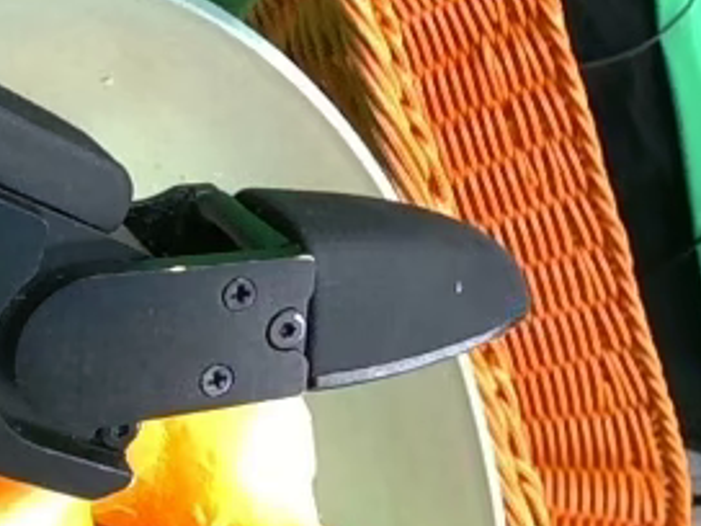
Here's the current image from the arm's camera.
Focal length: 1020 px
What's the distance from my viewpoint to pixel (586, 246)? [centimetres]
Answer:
43.7 cm.
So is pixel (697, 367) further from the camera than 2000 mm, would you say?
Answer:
No.
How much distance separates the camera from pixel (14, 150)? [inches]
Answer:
4.0 in.
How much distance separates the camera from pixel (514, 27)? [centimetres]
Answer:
41.9 cm.
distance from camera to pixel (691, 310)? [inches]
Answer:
35.1 in.
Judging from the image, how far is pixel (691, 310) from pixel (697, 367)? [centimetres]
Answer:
5.4 cm.
